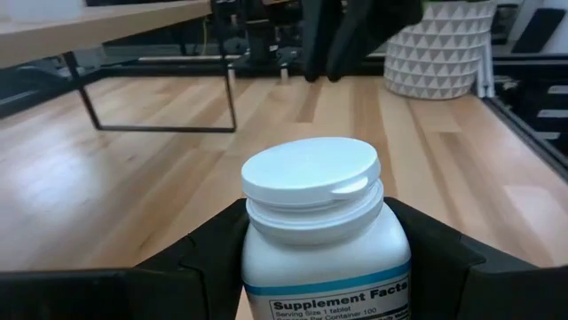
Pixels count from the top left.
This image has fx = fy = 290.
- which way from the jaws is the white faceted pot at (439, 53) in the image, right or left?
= right
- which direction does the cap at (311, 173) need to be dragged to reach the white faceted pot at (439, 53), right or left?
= right
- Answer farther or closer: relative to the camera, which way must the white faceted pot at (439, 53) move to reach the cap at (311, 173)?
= closer
